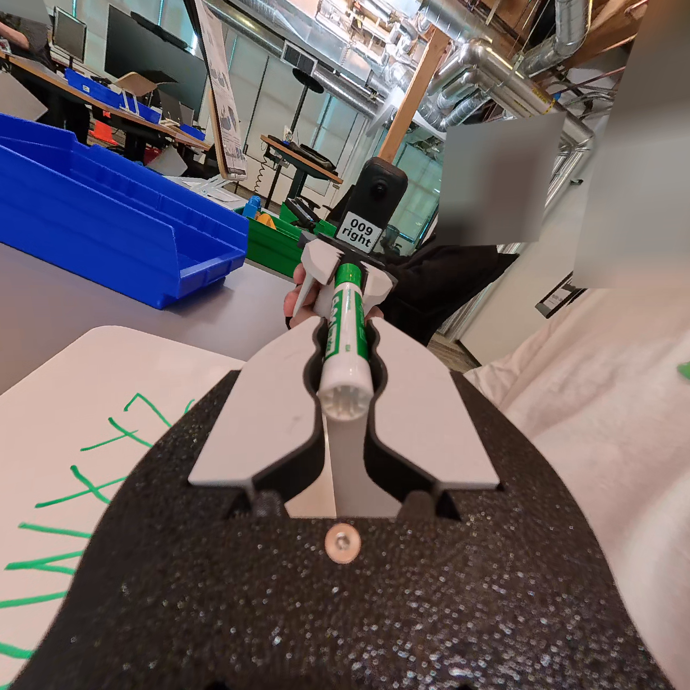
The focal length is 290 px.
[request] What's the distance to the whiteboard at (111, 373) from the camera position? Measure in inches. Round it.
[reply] 9 inches or so.
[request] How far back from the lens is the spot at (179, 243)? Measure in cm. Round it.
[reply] Around 49 centimetres.
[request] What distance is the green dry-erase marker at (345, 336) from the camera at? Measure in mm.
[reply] Estimated at 110 millimetres.
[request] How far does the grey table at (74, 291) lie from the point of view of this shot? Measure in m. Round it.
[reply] The grey table at (74, 291) sits about 0.30 metres away.
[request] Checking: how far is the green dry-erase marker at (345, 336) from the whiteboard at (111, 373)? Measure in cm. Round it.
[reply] Around 23 centimetres.
